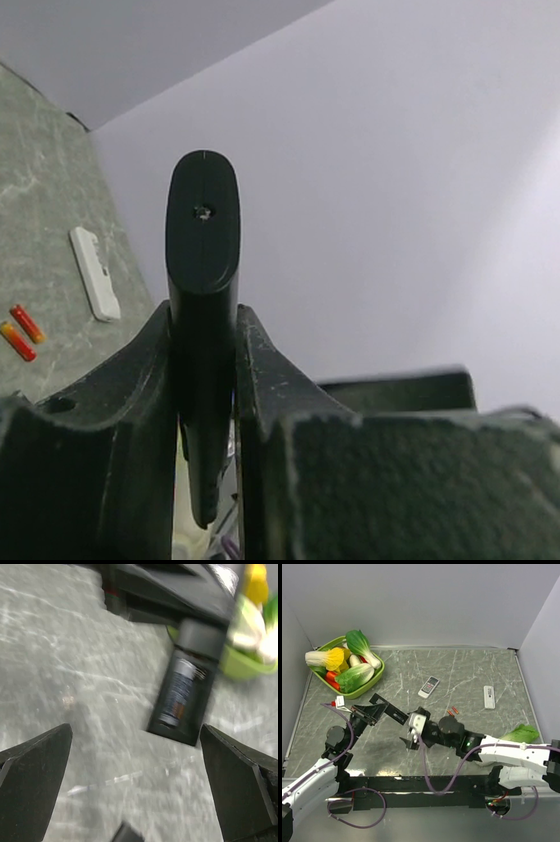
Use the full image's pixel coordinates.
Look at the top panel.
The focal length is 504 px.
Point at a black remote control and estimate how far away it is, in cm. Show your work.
Location: (204, 246)
Edges: (172, 339), (233, 339)
Span in the image = 233 − 172 = 61 px
Actual span ≈ 1.2 cm
Distance from the camera = focal length × actual span / span in the image = 504 × 1.2 / 61 = 9.9 cm
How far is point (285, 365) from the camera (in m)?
0.098
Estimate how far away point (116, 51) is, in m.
0.822
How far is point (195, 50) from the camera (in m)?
0.886
